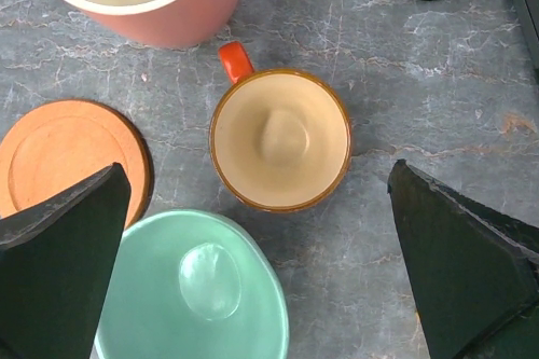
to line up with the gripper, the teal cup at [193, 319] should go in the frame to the right.
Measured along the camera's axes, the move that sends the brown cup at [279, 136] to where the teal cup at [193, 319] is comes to 4.7cm left, 10.0cm down and 0.6cm back.
